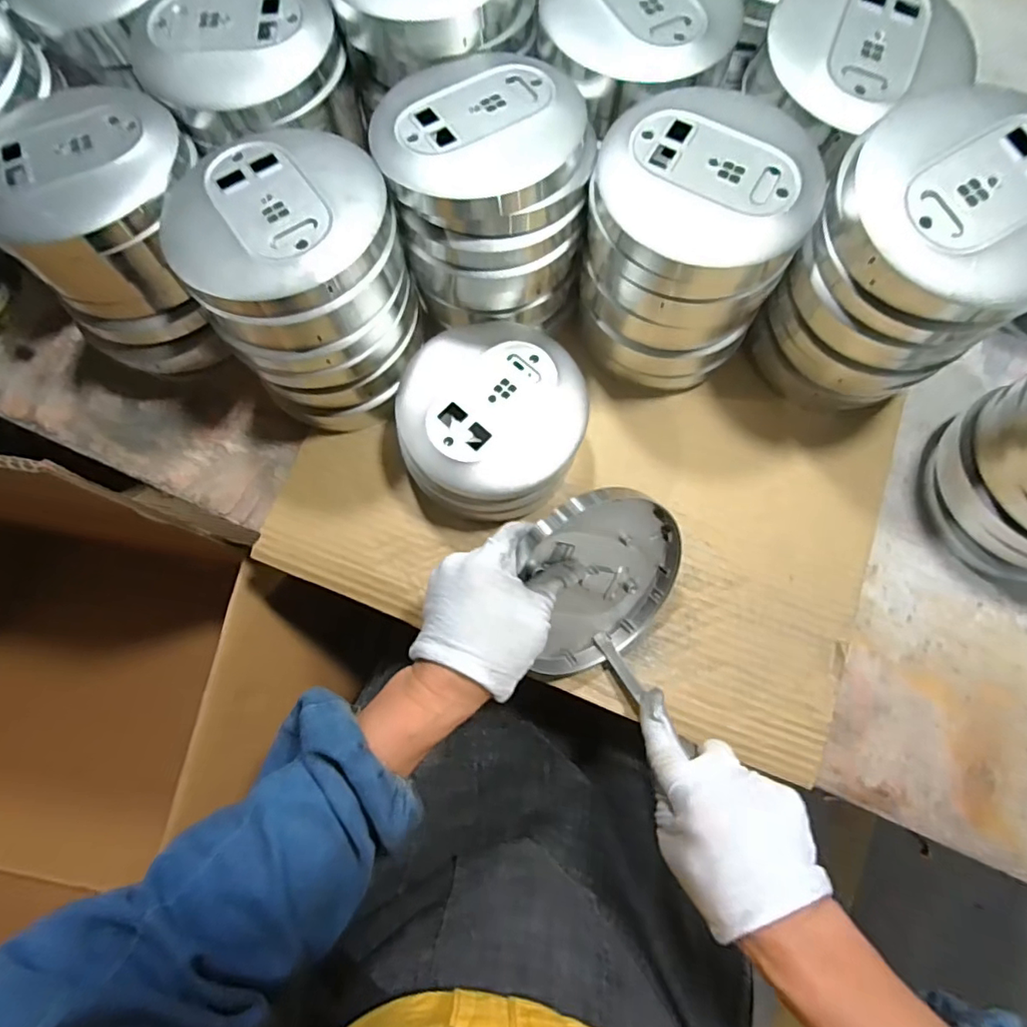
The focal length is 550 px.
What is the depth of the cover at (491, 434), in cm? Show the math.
Edge pixels: (491, 323), (491, 522)
True span ≈ 14.5 cm
Apparent span = 522 - 323 = 199 px
Distance = focal length · true span / apparent span = 550 · 14.5 / 199 = 40.1 cm
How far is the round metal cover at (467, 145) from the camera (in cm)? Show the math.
Edge pixels: (368, 143), (595, 143)
True span ≈ 15.0 cm
Apparent span = 595 - 368 = 227 px
Distance = focal length · true span / apparent span = 550 · 15.0 / 227 = 36.3 cm
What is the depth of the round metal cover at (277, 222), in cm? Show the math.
Edge pixels: (161, 222), (395, 222)
True span ≈ 14.5 cm
Apparent span = 395 - 161 = 234 px
Distance = focal length · true span / apparent span = 550 · 14.5 / 234 = 34.1 cm
